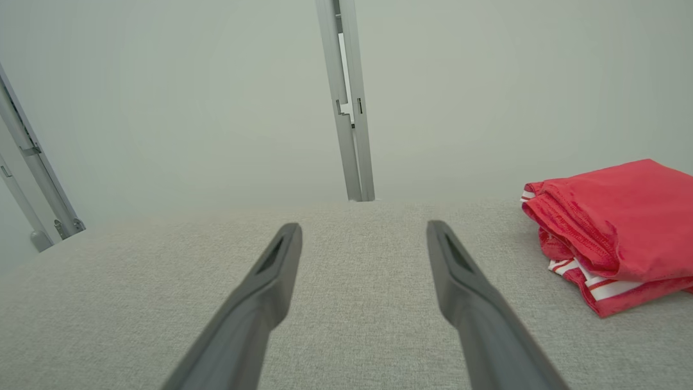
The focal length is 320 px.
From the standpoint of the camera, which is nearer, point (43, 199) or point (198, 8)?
point (198, 8)

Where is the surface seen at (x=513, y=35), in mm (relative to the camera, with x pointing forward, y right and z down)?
(637, 340, -324)

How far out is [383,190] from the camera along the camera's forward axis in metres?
0.833

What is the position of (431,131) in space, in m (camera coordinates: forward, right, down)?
(0.747, 0.201, -0.149)

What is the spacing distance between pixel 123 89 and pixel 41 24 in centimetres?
29.4

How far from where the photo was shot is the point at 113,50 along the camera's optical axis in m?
0.849

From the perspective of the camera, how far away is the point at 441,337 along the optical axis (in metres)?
0.250

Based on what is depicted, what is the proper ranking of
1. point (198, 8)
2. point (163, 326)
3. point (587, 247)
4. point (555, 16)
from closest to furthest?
1. point (587, 247)
2. point (163, 326)
3. point (555, 16)
4. point (198, 8)

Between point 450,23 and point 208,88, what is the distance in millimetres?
605

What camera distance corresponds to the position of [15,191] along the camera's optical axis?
0.987m

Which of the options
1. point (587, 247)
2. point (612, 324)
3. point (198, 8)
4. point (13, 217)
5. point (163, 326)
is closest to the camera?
point (612, 324)

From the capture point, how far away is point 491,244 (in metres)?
0.355

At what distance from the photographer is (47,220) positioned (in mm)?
1077

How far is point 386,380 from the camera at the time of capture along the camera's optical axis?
0.225 m

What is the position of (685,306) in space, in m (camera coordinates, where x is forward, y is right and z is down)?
(0.240, 0.281, 0.093)

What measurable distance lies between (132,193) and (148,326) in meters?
0.887

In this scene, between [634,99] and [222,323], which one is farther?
[634,99]

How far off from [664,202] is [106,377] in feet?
1.770

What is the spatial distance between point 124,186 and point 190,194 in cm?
24.6

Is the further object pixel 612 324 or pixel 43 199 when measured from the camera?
pixel 43 199

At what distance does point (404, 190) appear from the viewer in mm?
817

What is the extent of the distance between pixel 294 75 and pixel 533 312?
0.701 m

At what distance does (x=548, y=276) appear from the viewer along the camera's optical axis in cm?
29.4
